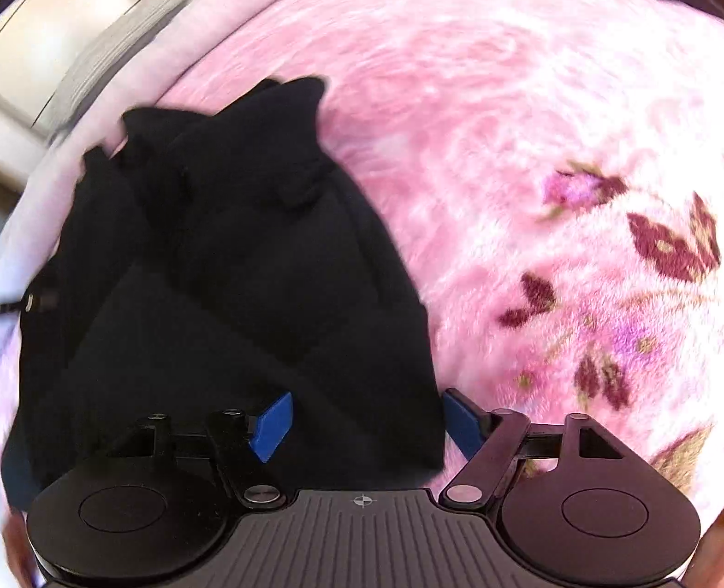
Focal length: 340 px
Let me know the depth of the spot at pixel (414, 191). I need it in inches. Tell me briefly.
From the viewpoint of this photo, the spot at pixel (414, 191) is 7.7 inches away.
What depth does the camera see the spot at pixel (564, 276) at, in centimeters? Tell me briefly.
In camera coordinates, the spot at pixel (564, 276) has a depth of 14.6 centimeters.
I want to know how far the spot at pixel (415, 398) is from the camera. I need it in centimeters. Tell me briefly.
Measured from the camera, the spot at pixel (415, 398) is 13.4 centimeters away.
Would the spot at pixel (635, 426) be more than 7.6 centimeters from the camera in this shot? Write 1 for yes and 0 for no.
1
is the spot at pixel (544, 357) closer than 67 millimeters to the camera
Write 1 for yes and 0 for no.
0
